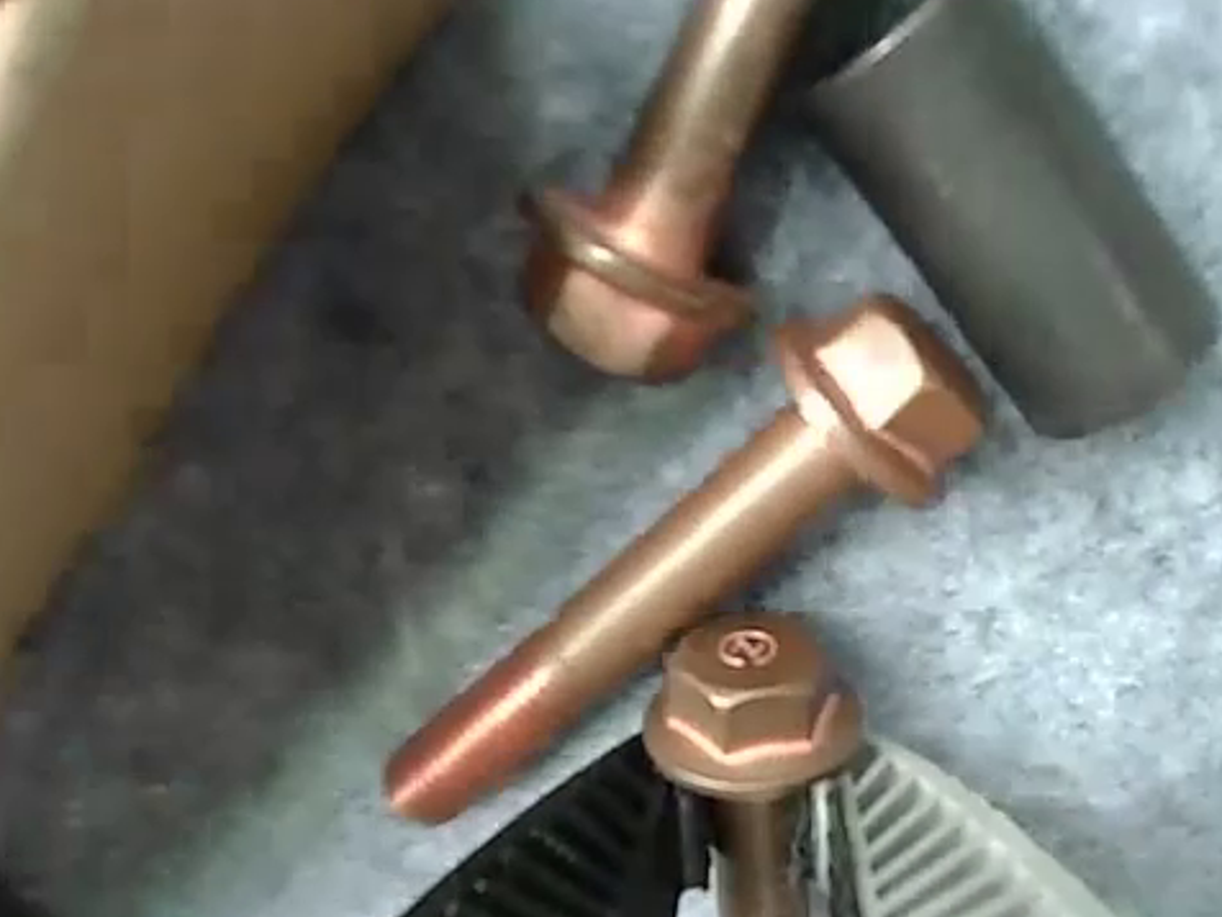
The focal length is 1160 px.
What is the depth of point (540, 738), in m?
0.126
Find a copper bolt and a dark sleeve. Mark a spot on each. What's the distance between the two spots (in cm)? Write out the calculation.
Copper bolt: at (756, 728), depth: about 10.8 cm
Dark sleeve: at (1005, 199), depth: about 9.7 cm
Difference in the image plane: about 5.0 cm
Depth difference = 10.8 - 9.7 = 1.1 cm
Straight-line distance = sqrt(difference in the image plane^2 + depth difference^2) = sqrt(5.0^2 + 1.1^2) = 5.1 cm
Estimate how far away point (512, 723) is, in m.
0.124
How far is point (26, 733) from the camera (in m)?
0.132
